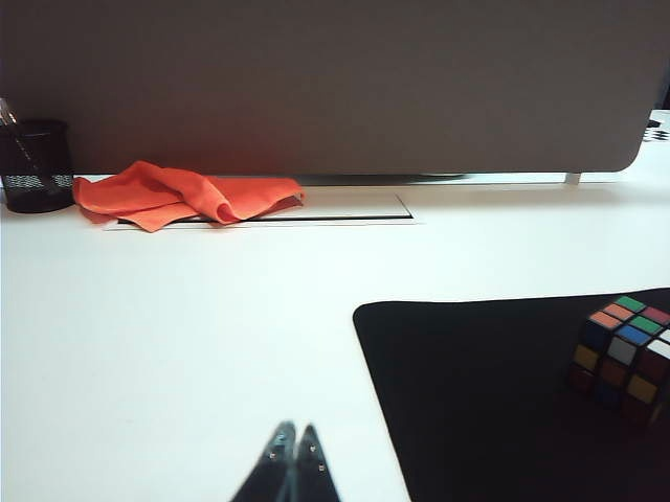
From where this photo was taken, how far away is point (470, 286) (meters)?
0.485 metres
Please identify which of point (485, 25) and point (24, 233) is nearest the camera.
Point (24, 233)
What depth would a depth sensor at the camera report for point (363, 186) (meters)?
0.749 metres
Give the depth of point (228, 186) relative to the camera. In meters, please.
0.668 metres
Is point (584, 452) farther from the camera than point (250, 132), or is it the other way around?
Point (250, 132)
Estimate the true distance between point (363, 186) and point (250, 132). In meters, please.
0.192 metres
